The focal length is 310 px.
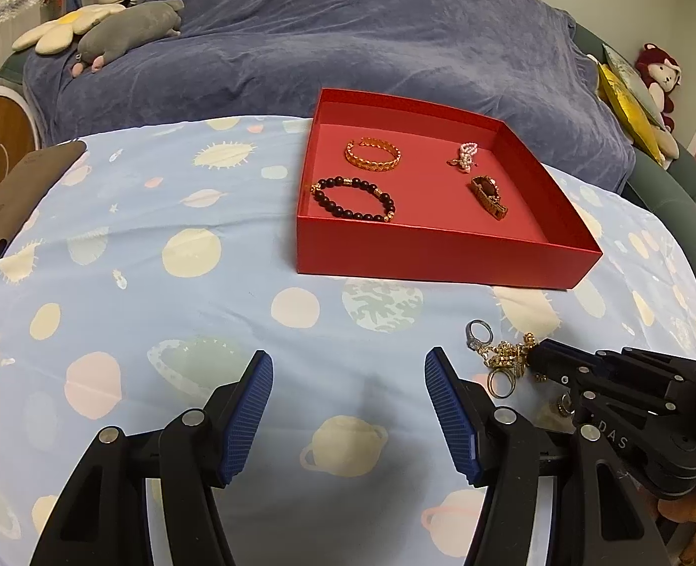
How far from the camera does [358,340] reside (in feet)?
0.591

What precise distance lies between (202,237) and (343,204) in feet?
0.385

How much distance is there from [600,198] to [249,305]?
0.544 m

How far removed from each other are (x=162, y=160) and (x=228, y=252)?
0.544ft

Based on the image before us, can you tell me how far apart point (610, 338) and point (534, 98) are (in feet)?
2.890

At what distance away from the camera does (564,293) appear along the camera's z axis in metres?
0.231

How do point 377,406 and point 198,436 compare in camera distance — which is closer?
point 198,436

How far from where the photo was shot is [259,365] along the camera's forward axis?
0.108 metres

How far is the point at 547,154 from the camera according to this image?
0.754 meters

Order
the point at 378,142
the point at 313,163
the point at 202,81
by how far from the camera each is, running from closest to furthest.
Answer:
the point at 313,163
the point at 378,142
the point at 202,81

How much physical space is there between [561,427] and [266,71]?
84.8 cm

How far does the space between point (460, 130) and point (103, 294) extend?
420mm

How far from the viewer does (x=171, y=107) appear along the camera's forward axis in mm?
633

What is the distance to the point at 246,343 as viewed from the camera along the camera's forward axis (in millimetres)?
169

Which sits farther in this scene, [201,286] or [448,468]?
[201,286]

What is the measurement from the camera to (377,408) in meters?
0.157

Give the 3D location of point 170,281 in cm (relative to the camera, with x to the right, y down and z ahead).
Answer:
(-12.0, -0.1, 18.5)

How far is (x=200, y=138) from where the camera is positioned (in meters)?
0.297

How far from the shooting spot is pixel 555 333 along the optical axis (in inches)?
7.92

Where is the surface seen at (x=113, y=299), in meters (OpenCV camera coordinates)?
(-0.162, 0.012, 0.169)

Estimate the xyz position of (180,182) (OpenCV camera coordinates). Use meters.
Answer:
(-0.154, -0.092, 0.245)

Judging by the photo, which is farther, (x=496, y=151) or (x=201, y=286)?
(x=496, y=151)

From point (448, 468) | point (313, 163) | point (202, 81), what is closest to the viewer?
point (448, 468)
